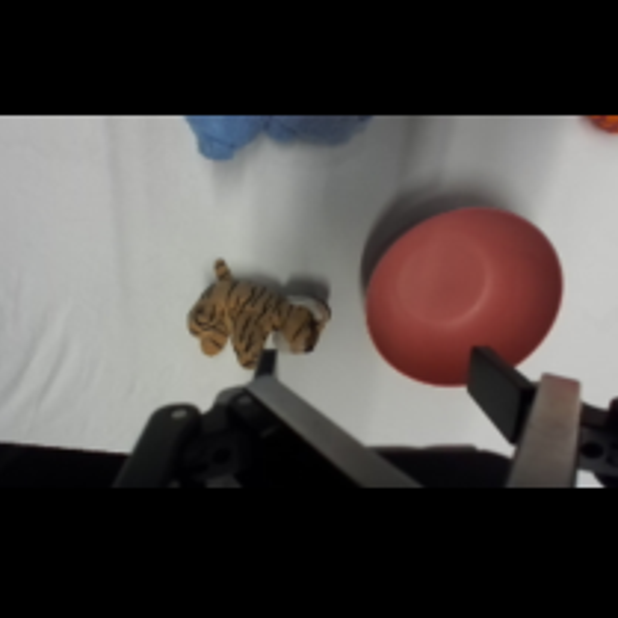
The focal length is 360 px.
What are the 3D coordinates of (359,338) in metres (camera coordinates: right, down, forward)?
(0.056, 0.033, 0.404)

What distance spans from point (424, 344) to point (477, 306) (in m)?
0.068

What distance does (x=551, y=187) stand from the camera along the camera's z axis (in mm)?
342

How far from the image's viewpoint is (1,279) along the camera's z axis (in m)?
0.392

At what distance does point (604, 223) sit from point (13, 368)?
673mm

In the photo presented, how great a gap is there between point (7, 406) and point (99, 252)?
25.9cm

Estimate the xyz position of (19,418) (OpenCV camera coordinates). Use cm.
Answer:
(-37.8, 14.3, 46.0)

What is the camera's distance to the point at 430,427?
1.454ft

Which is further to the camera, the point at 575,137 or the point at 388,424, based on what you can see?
the point at 388,424

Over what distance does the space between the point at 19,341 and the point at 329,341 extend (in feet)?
1.207

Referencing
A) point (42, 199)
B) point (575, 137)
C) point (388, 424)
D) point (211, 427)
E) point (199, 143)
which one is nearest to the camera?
point (211, 427)

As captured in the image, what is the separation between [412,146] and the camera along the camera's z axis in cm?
33.3

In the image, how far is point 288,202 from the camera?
354mm

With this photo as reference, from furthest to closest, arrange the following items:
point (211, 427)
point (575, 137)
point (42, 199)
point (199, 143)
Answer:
point (42, 199), point (575, 137), point (199, 143), point (211, 427)

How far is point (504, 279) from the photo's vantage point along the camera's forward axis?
36.0cm

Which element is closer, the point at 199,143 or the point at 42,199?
the point at 199,143

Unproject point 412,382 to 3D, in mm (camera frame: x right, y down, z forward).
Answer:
(121, 87, 422)

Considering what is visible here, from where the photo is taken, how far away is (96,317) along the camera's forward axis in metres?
0.405

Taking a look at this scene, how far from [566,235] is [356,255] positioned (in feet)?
0.677

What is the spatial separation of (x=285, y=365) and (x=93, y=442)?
286 mm

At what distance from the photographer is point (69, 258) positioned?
1.250 feet

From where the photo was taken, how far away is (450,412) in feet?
1.427
